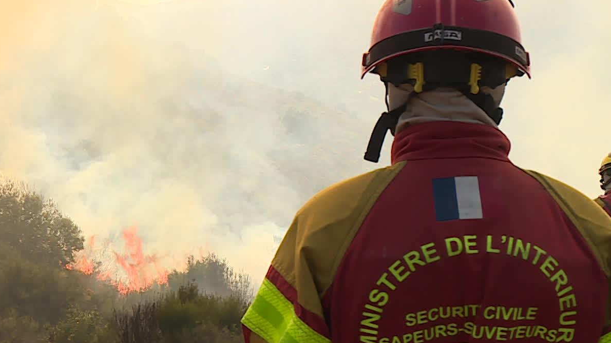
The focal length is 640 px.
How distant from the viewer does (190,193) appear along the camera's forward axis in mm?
38641

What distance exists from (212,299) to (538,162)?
254ft

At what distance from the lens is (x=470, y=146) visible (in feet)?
5.19

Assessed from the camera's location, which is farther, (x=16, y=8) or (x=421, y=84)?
(x=16, y=8)

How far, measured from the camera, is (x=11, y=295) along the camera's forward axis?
1201 centimetres

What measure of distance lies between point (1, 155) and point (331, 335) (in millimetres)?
28805

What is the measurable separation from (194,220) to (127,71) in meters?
18.2

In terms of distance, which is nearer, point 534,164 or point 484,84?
point 484,84

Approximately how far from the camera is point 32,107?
114 ft

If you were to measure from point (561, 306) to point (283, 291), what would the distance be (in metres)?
0.63

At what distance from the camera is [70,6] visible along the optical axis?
148ft

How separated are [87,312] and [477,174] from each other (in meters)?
11.4

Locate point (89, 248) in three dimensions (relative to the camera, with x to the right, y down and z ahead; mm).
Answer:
(-8124, 2914, 23482)

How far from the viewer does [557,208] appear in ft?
5.11

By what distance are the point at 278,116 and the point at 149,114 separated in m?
33.3

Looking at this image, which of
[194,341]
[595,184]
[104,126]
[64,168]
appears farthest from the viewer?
[595,184]

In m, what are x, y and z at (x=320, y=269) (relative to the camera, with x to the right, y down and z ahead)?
(0.03, 0.22, 1.47)

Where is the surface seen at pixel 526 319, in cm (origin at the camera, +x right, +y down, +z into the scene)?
(50, 34, 150)

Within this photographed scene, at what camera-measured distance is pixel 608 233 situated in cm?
156

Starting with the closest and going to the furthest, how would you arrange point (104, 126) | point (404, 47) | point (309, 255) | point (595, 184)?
point (309, 255) < point (404, 47) < point (104, 126) < point (595, 184)

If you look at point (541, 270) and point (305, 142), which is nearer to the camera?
point (541, 270)

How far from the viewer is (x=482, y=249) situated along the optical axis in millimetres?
1463

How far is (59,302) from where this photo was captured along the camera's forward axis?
12.5 m
